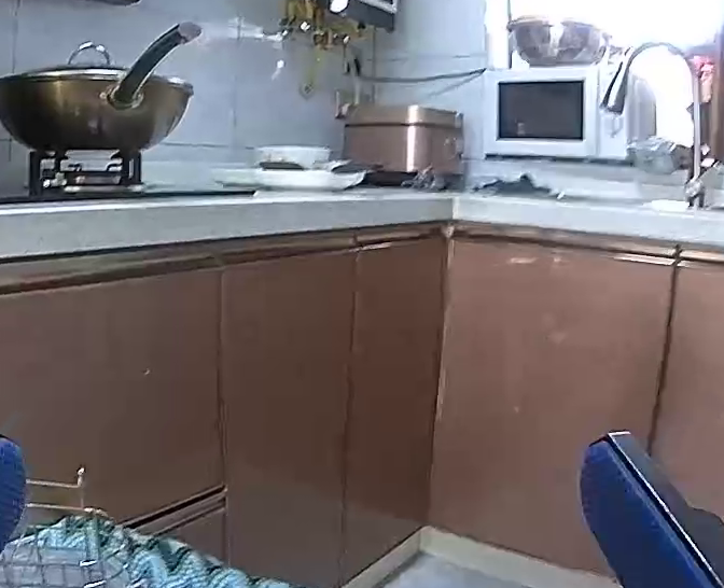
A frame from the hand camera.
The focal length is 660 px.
- the point at 476,91 distance to camera: 1783 mm
- the point at 78,203 or the point at 463,351 in front: the point at 78,203
- farther of the point at 503,479 and the point at 93,303: the point at 503,479
- estimated depth of the point at 362,261: 1060 mm
- range the point at 93,303 to the point at 96,451: 171 mm
- estimated 3D distance, the point at 463,351 to the point at 503,479: 278 mm
- the point at 96,451 camera distance: 683 mm
